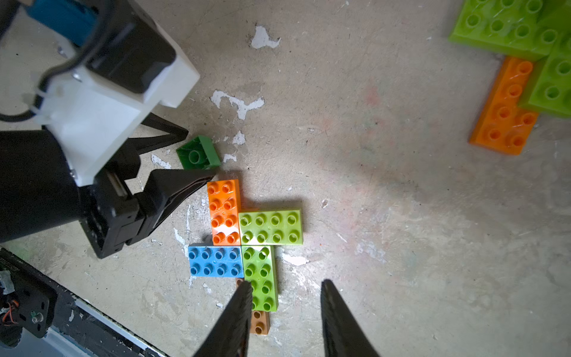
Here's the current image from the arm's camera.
[INFO] width of the blue brick located at x=215, y=260 in scene: 3.2 cm
[INFO] range to the orange brick located at x=224, y=213: 20.8 cm
[INFO] distance from camera to the blue brick located at x=215, y=260: 21.5 cm
[INFO] the tan-brown brick located at x=260, y=323 depth: 21.5 cm
